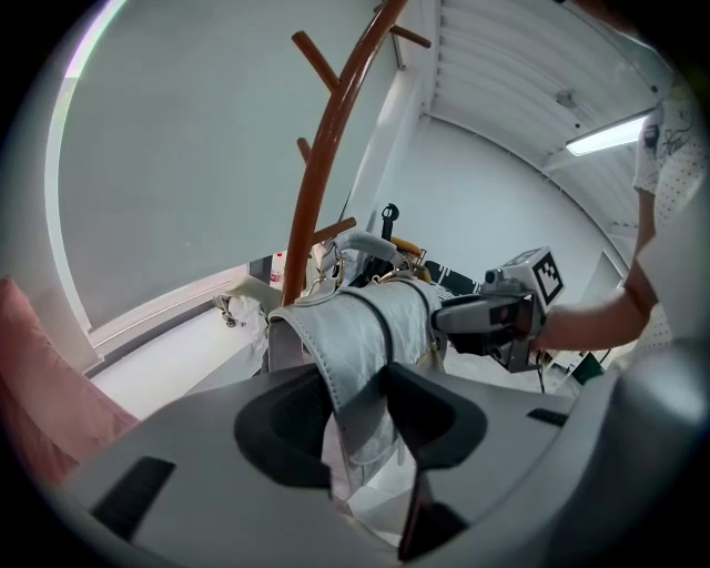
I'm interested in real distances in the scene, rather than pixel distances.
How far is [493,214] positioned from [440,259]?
1.111 m

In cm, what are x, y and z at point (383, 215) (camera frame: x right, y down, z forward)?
(28.6, -73.7, 175.2)

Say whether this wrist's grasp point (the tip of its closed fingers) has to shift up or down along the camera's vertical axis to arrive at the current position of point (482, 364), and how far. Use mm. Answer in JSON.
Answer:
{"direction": "down", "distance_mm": 900}

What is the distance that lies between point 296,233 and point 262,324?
0.597 metres

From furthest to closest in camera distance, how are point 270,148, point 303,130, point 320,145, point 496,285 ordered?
1. point 303,130
2. point 270,148
3. point 496,285
4. point 320,145

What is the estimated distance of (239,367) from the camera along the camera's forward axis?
60.7 cm

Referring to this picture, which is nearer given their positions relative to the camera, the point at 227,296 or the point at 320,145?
the point at 320,145

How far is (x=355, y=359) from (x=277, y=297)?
0.755 metres

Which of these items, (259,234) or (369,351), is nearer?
(369,351)

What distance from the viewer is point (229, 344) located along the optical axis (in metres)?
0.580

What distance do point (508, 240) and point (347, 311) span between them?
3221 mm

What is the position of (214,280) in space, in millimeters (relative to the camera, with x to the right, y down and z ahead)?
(-774, -14, 747)

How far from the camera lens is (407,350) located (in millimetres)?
113

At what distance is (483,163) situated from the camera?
188.0 cm

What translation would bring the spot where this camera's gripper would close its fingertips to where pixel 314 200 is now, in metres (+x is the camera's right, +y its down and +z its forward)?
(-0.064, -0.161, 0.092)

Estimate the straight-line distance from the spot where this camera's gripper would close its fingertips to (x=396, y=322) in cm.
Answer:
3.2

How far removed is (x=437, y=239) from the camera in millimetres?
2428

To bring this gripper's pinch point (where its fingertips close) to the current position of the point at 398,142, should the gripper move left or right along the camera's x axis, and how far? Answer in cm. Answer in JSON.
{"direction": "right", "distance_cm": 42.3}

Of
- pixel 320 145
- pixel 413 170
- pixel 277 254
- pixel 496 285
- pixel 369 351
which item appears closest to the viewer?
pixel 369 351

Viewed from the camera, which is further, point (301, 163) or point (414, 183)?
point (414, 183)

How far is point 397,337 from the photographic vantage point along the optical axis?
0.355 ft

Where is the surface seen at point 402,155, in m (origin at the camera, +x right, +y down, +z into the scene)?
(0.586, -1.660, 1.839)

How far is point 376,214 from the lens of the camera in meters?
1.941

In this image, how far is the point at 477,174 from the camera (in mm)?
1965

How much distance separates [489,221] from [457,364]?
216.5 cm

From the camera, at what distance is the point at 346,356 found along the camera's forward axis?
86 millimetres

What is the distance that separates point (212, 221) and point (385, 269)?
5.528 ft
